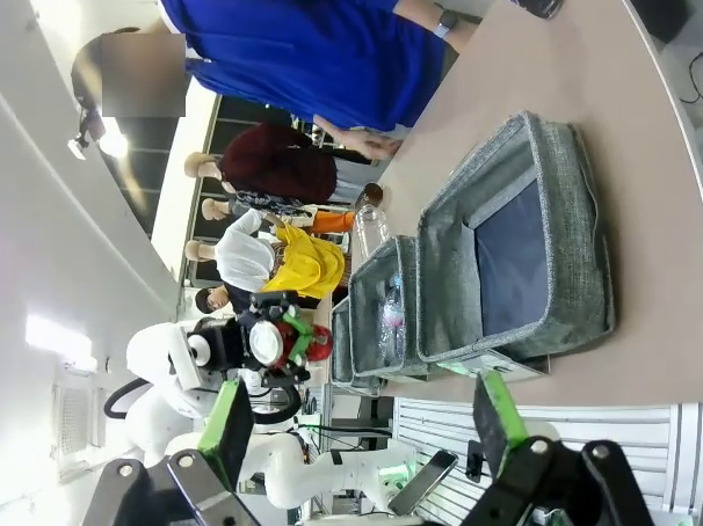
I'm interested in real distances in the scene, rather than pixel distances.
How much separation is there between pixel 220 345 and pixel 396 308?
382 millimetres

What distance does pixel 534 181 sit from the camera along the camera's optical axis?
1.498ft

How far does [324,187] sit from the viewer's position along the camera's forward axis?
7.995 ft

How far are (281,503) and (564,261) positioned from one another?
1009mm

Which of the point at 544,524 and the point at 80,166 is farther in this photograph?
the point at 80,166

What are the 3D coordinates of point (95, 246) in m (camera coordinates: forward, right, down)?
(3.050, -2.119, -0.152)

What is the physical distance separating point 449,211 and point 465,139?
0.515 ft

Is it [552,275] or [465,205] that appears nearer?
[552,275]

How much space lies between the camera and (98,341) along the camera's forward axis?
3.103 m

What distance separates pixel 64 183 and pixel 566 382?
301.2 cm

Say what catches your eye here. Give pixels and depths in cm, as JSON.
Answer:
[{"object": "basket", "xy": [524, 255], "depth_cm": 47.2}]

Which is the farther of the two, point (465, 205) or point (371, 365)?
point (371, 365)

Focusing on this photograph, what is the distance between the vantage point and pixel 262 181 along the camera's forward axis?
2.290 meters

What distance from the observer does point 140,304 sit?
4297 mm

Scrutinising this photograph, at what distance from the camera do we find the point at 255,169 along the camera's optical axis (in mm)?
2240

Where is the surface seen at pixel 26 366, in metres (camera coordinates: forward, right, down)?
(1.948, -1.966, 0.611)

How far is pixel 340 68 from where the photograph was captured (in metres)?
0.844

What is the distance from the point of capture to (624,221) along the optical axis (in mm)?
323
